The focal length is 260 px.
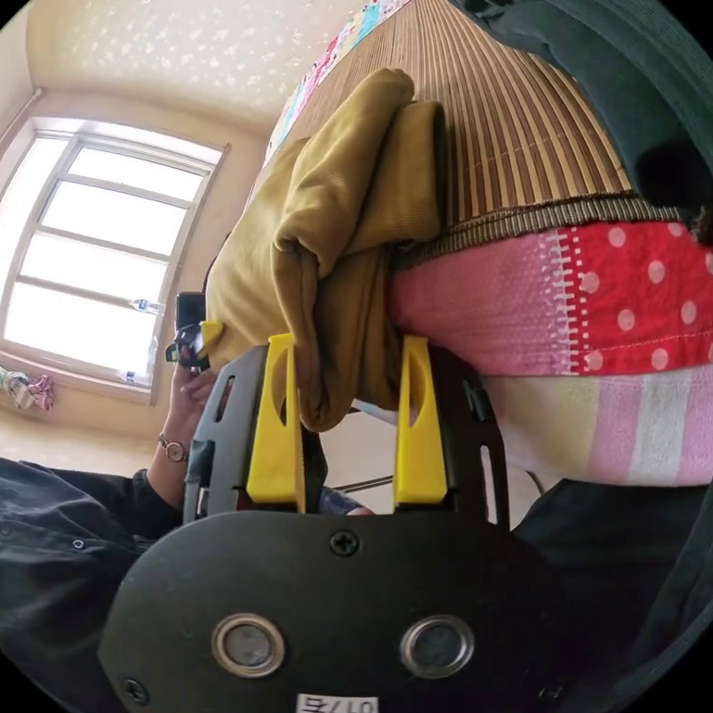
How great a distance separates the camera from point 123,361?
134.4cm

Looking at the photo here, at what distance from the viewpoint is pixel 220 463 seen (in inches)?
2.58

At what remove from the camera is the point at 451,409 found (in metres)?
0.083

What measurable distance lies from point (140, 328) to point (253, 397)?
197.0cm

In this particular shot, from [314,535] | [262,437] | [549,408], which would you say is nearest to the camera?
[314,535]

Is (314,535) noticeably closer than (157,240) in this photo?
Yes

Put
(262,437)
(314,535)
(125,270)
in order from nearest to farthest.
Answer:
(314,535)
(262,437)
(125,270)

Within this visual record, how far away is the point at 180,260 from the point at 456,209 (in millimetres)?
1900

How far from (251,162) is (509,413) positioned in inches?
89.39

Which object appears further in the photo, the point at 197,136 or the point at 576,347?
the point at 197,136

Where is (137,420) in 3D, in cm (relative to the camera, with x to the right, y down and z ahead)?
(-143.1, 44.1, 131.4)

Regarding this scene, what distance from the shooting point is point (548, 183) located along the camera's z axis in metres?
0.089

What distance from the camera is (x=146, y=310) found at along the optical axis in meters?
1.396

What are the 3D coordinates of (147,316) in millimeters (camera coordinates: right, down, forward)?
(-1438, -262, 1429)

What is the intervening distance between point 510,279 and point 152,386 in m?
1.904

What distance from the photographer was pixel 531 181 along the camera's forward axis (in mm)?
96

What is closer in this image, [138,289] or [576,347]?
[576,347]

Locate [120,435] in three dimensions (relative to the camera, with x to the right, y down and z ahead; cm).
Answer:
(-155.0, 54.6, 123.7)

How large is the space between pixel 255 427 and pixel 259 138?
2.421 metres

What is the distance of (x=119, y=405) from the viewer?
1.246 metres

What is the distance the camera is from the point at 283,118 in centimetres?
113.2

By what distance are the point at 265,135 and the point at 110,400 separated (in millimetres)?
2298

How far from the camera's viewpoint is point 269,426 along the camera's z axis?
0.076 m
